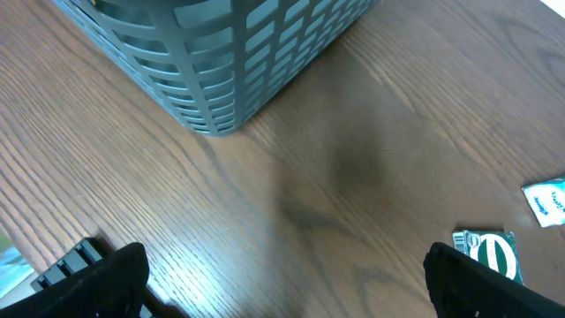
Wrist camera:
Before grasping the barcode, should you move the gripper right? Write 1 for yes and 0 for no.

1

Fingertips to the mint packet near x=544, y=193: how far?

0.419m

From the fingertips, how far forward (along the gripper axis) is the barcode?

0.194m

